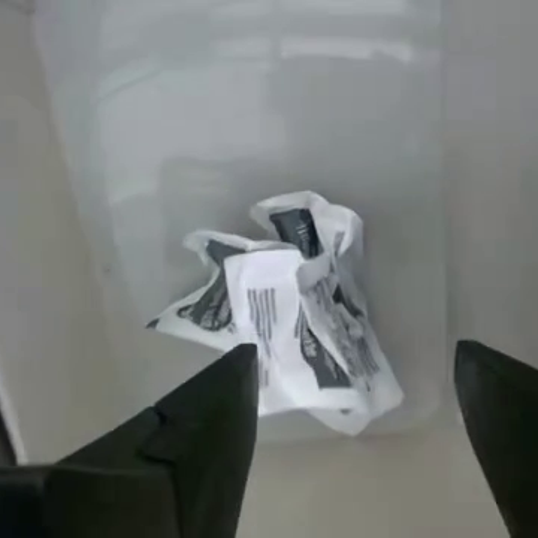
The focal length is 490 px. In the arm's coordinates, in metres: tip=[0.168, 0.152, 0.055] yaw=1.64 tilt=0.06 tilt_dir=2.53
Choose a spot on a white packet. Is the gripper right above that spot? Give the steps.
White packet: pixel (302, 380)
Spot straight below the gripper: (339, 302)
Offset right in the picture ~ -0.012 m
Offset up in the picture ~ -0.022 m
Picture right, in the arm's axes = (cos(yaw), sin(yaw)) = (cos(1.64), sin(1.64)) = (-0.069, 0.998)
Picture up, in the arm's axes = (-sin(yaw), cos(yaw)) = (-0.998, -0.069)
Move = offset right * picture right + offset up * picture up = -0.012 * (-0.069, 0.998) + (-0.022) * (-0.998, -0.069) = (0.023, -0.010) m
Target = tip + move = (0.168, 0.152) + (0.023, -0.010) = (0.191, 0.142) m
Distance to move = sqrt(0.023**2 + (-0.010)**2) = 0.025 m
Lined up (within 0.02 m)? 0.025 >= 0.02, so no
